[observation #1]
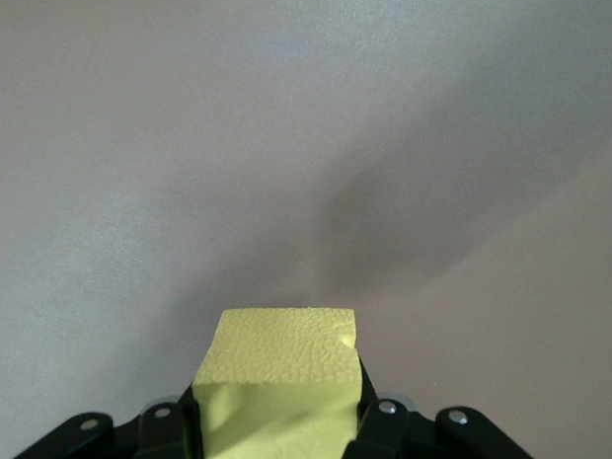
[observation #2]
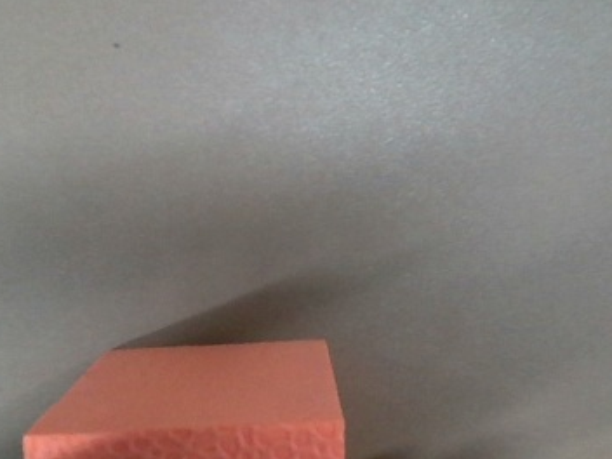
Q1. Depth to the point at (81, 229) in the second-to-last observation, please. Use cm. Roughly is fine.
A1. ~25cm.

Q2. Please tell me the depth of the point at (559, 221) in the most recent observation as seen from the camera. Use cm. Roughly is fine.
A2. ~18cm.

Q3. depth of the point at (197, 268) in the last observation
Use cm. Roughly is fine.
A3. ~18cm.

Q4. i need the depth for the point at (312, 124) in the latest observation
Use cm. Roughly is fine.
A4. ~18cm.

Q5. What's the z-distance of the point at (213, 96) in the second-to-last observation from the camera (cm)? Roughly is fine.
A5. ~23cm.

